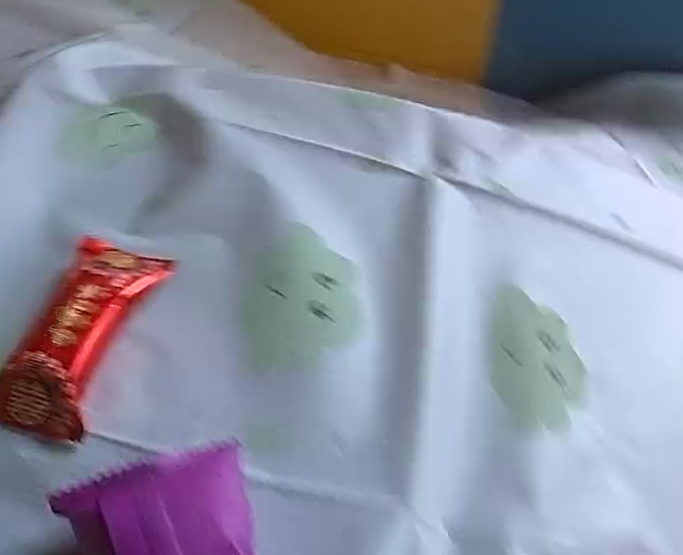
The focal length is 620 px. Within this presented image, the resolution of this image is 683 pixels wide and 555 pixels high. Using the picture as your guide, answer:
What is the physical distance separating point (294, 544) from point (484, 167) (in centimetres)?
21.8

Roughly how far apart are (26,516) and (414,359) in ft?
0.459

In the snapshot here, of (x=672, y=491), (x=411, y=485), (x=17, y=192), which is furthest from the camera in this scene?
(x=17, y=192)

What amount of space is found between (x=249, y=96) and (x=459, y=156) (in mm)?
113

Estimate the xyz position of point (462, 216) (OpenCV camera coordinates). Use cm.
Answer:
(5.6, -2.9, 28.0)

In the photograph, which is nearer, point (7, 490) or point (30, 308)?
point (7, 490)

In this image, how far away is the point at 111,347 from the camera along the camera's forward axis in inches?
7.87

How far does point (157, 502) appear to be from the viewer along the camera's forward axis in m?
0.140

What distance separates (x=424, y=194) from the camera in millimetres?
286

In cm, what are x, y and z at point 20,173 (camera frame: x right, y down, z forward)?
(-13.5, -5.2, 24.4)

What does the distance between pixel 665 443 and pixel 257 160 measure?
0.207 m

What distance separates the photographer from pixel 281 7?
802 millimetres

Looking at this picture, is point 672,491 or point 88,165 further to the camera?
point 88,165

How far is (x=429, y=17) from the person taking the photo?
785 millimetres

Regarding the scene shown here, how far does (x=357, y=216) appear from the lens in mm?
266

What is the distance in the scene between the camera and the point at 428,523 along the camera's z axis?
0.580 feet

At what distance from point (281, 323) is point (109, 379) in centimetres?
6.4

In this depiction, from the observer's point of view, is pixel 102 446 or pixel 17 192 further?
pixel 17 192

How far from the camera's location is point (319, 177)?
10.99 inches

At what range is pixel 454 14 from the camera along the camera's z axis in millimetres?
778

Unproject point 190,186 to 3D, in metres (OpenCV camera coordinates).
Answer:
(-0.063, -0.040, 0.260)

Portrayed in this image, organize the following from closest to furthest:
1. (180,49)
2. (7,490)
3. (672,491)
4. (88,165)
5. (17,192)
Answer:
(7,490) → (672,491) → (17,192) → (88,165) → (180,49)

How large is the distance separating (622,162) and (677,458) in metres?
0.464
